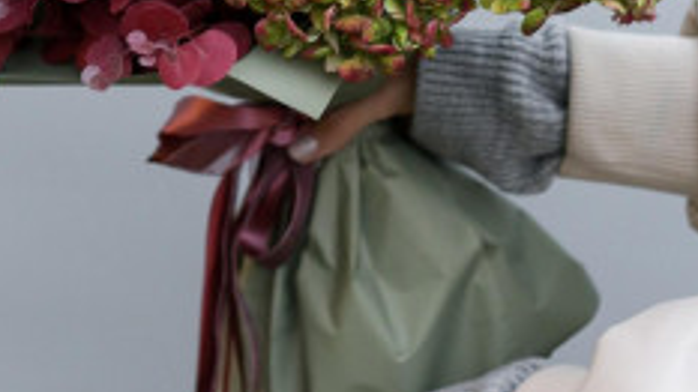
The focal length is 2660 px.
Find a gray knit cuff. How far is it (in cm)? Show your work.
Location: (498, 103)
Edges: (483, 22), (513, 190)
Apparent span = √((513 - 483)² + (190 - 22)²) = 171 px
Real span ≈ 9.4 cm
Depth = focal length × real span / apparent span = 2660 × 9.4 / 171 = 146.2 cm
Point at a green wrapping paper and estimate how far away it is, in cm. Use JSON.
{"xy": [399, 294], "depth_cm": 141.2}
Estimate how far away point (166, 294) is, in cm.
191.3
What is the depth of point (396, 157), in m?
1.45
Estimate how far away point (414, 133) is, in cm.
145.5
